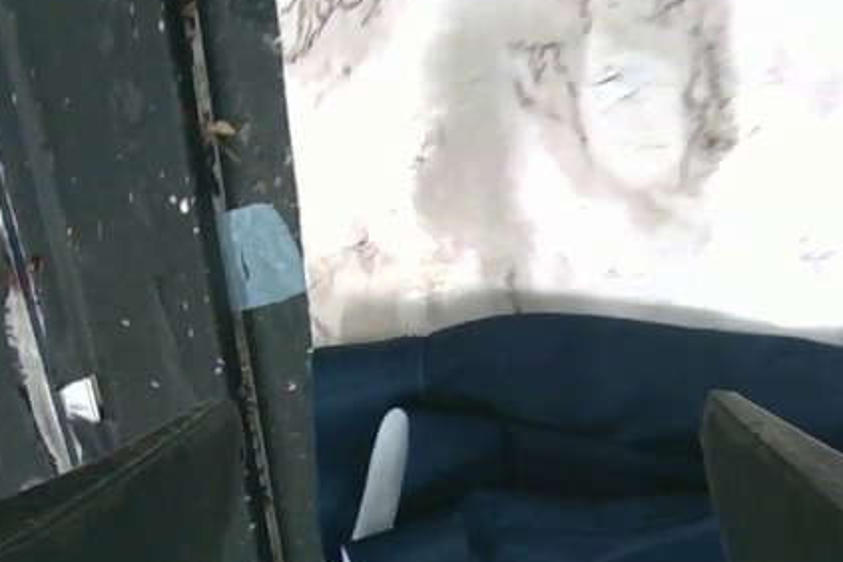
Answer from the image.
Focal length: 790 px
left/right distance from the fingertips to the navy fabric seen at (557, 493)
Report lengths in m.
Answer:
Right 0.021 m
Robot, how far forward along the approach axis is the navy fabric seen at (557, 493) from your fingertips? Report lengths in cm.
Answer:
1.7 cm
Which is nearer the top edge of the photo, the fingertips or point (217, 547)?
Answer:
The fingertips
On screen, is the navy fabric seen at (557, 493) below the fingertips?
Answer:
Yes
